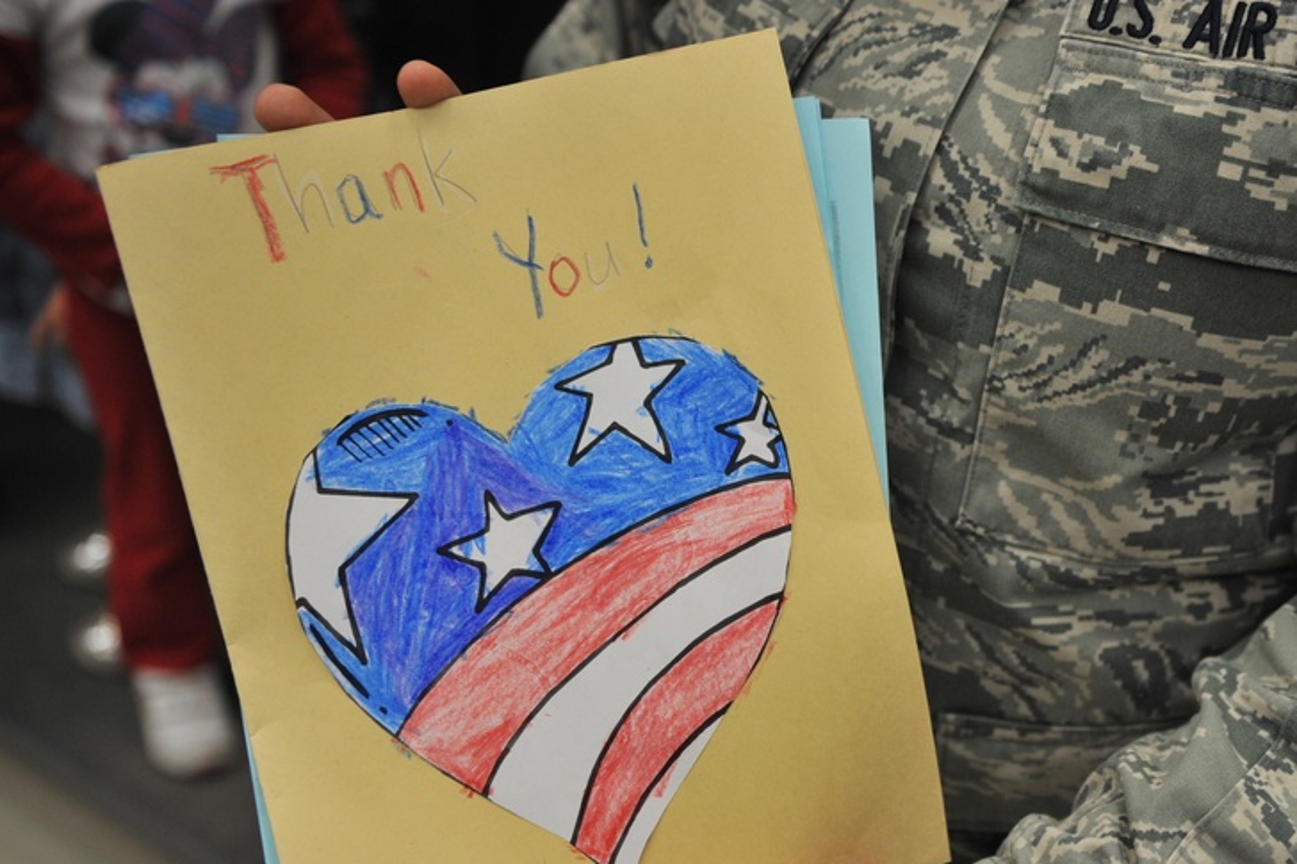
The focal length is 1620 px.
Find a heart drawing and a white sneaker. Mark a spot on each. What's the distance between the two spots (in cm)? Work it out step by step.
Heart drawing: at (554, 578), depth ≈ 55.6 cm
White sneaker: at (186, 720), depth ≈ 133.7 cm
Offset in the image plane ≈ 46.3 cm
Depth offset = 133.7 − 55.6 = 78.1 cm
Distance = √(offset in the image plane² + depth offset²) = √(46.3² + 78.1²) = 90.8 cm
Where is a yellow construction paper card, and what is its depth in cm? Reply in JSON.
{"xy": [535, 526], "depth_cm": 55.5}
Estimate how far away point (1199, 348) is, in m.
0.56
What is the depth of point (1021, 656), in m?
0.63
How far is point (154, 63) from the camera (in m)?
1.06
